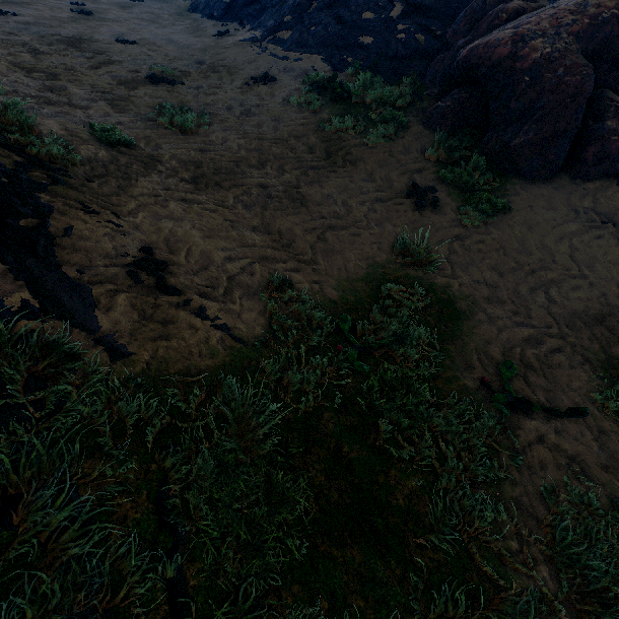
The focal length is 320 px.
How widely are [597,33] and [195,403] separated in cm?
858

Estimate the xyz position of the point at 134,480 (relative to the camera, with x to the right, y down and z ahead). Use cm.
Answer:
(-80, 78, 146)

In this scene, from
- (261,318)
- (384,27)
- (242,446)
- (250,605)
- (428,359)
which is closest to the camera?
(250,605)

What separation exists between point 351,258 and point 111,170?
3.09m

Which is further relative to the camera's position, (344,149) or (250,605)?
(344,149)

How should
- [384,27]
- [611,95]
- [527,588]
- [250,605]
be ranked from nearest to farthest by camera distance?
[250,605]
[527,588]
[611,95]
[384,27]

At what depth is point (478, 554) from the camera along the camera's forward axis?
1852 mm

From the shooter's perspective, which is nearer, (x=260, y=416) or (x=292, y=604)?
(x=292, y=604)

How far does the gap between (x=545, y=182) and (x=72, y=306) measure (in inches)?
294

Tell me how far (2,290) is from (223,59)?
11184 millimetres

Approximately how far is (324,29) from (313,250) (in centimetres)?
990

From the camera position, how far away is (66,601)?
3.42 feet

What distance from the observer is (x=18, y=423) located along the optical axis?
4.59 ft

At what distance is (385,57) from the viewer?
350 inches

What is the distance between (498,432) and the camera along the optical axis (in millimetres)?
2790

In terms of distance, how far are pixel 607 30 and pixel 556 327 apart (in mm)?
5681

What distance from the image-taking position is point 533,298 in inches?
169

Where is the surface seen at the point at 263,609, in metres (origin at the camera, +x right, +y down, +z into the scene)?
(-0.20, 1.26, 1.36)

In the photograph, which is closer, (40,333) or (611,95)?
(40,333)

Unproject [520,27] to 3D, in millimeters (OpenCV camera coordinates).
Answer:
(3900, -5225, 6087)

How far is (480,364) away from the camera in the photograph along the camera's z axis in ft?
10.8

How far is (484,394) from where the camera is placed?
3.06m

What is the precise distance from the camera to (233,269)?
10.6 feet
